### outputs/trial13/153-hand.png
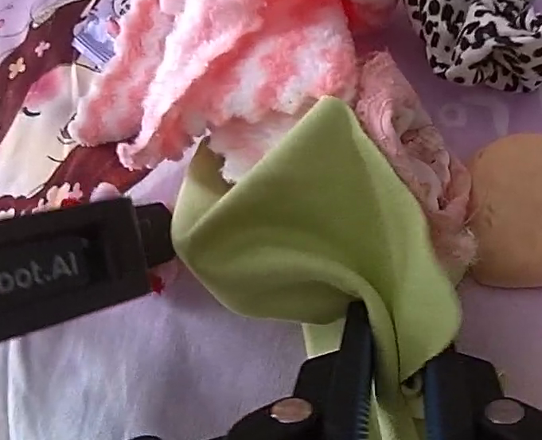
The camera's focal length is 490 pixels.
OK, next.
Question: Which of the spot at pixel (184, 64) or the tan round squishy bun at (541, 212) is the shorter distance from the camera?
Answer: The tan round squishy bun at (541, 212).

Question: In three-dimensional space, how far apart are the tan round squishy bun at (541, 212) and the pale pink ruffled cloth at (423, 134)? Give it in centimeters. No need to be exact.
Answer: 4cm.

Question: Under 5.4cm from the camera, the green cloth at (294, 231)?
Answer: No.

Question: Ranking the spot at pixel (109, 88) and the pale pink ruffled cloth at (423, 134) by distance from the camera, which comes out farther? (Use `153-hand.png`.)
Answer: The spot at pixel (109, 88).

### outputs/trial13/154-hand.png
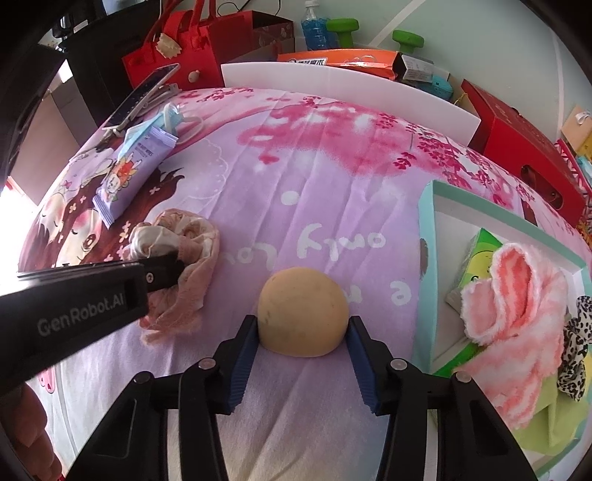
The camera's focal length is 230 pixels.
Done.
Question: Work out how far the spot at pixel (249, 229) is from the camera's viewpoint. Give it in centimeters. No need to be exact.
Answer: 15cm.

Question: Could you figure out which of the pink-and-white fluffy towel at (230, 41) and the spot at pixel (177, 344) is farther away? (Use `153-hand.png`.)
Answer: The spot at pixel (177, 344).

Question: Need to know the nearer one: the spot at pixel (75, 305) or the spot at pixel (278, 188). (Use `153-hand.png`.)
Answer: The spot at pixel (75, 305).

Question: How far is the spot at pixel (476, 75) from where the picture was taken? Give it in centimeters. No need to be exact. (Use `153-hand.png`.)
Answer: 13cm.

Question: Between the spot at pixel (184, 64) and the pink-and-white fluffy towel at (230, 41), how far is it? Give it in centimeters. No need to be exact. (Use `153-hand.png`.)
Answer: 2cm.

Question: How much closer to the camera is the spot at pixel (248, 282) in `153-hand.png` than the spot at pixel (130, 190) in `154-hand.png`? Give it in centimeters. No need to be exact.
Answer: 4cm.

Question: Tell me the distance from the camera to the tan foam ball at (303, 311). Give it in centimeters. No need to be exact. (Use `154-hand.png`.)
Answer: 11cm.

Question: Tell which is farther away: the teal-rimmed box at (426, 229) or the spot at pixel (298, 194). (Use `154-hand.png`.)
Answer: The spot at pixel (298, 194).

